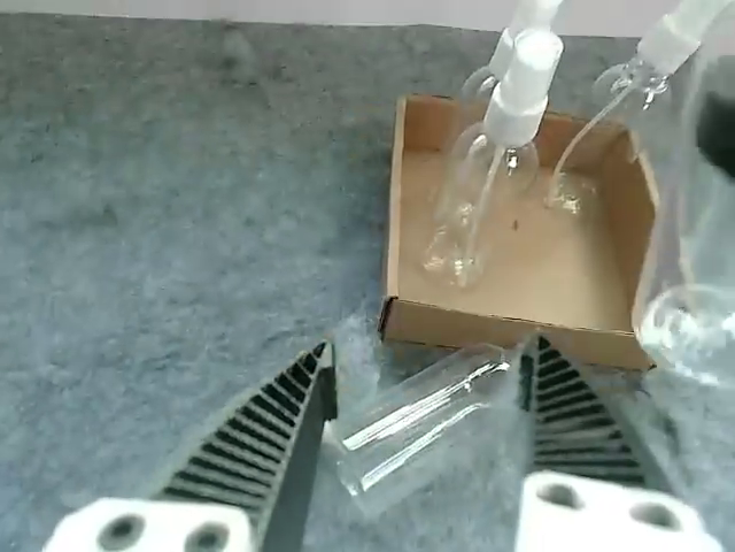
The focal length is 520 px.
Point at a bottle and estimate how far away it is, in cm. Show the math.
Location: (494, 158)
Edge pixels: (460, 136), (534, 177)
Size in the image = √((534 - 460)² + (177 - 136)²) = 85 px
Physical size ≈ 3.9 cm
Depth = focal length · physical size / size in the image = 520 · 3.9 / 85 = 23.9 cm
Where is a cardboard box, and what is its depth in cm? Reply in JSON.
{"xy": [563, 273], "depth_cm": 31.2}
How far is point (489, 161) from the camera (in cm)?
22.9
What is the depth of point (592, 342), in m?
0.26
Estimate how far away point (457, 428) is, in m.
0.25
